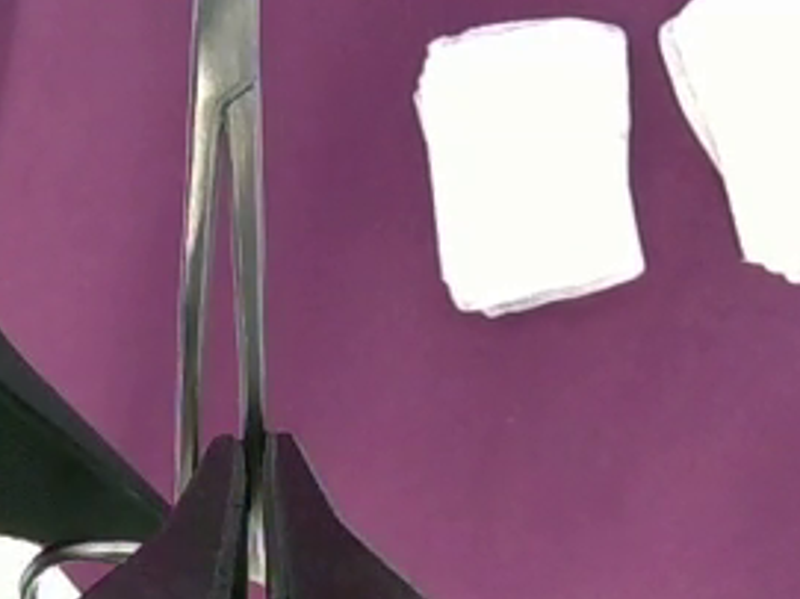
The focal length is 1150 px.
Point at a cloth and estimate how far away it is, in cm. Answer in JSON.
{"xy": [521, 98], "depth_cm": 29.2}
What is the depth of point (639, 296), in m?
0.290
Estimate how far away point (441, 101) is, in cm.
30.0
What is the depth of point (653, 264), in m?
0.289
